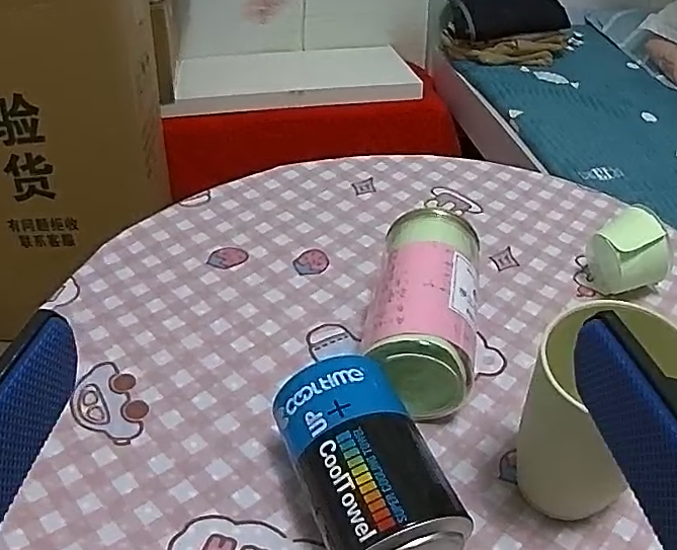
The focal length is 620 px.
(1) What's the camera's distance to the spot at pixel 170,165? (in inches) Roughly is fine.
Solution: The depth is 59 inches.
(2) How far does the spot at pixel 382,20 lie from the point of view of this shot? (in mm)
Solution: 1761 millimeters from the camera.
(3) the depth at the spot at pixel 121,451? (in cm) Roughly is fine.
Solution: That's 35 centimeters.
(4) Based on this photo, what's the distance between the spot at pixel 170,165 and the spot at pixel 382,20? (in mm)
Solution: ~787 millimeters
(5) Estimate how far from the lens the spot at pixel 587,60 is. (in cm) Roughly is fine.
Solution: 163 centimeters, roughly.
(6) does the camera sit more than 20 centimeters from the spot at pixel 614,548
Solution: yes
